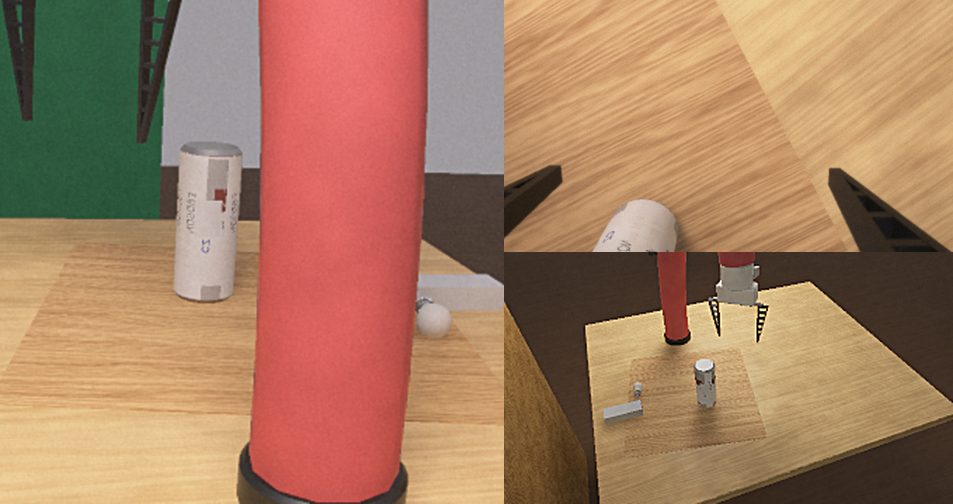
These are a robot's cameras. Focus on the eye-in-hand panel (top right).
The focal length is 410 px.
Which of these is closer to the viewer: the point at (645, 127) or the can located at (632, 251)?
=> the can located at (632, 251)
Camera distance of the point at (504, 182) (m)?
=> 0.319 m
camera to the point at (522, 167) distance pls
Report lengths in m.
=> 0.316 m
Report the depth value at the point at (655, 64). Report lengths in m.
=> 0.294 m
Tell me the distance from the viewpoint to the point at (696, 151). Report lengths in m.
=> 0.312 m
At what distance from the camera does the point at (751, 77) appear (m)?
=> 0.297 m
